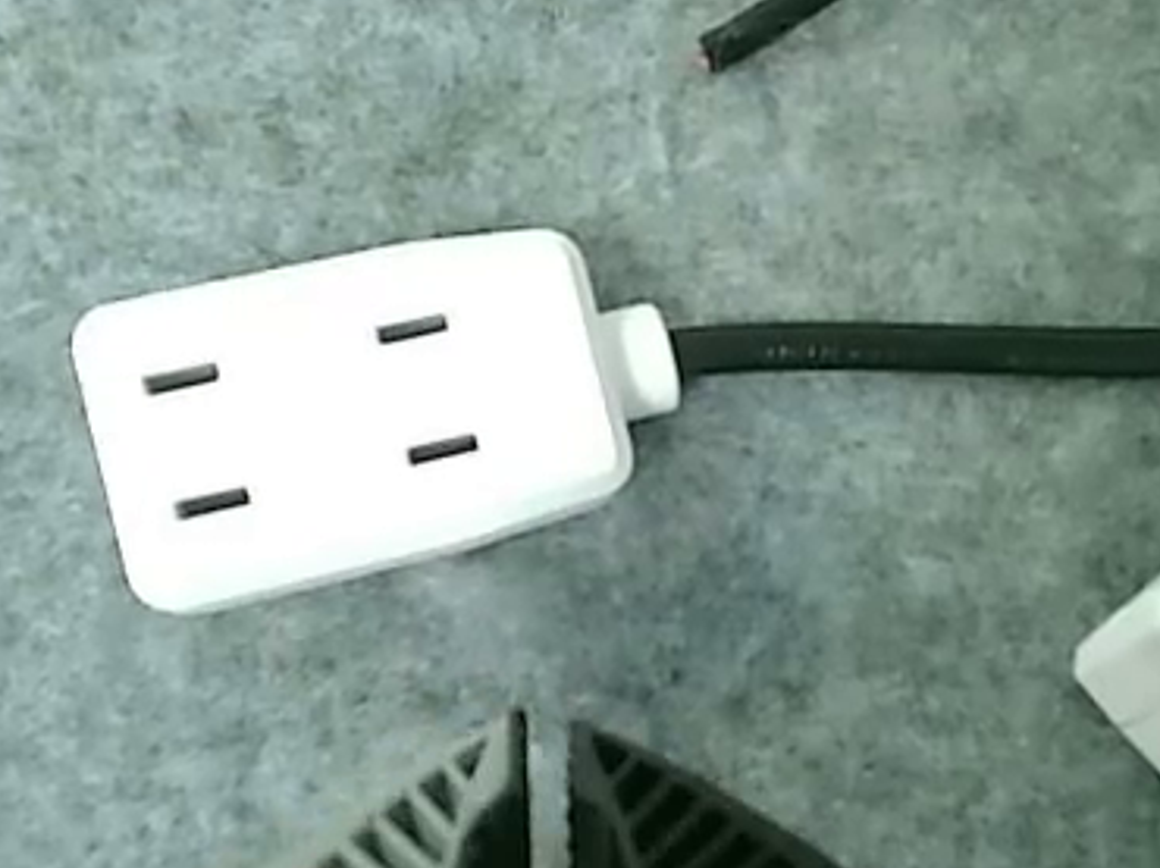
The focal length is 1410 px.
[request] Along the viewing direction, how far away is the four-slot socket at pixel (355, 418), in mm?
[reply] About 135 millimeters.
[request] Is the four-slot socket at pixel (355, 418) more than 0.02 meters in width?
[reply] yes
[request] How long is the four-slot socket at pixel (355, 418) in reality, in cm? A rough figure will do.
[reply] 6 centimeters, roughly.
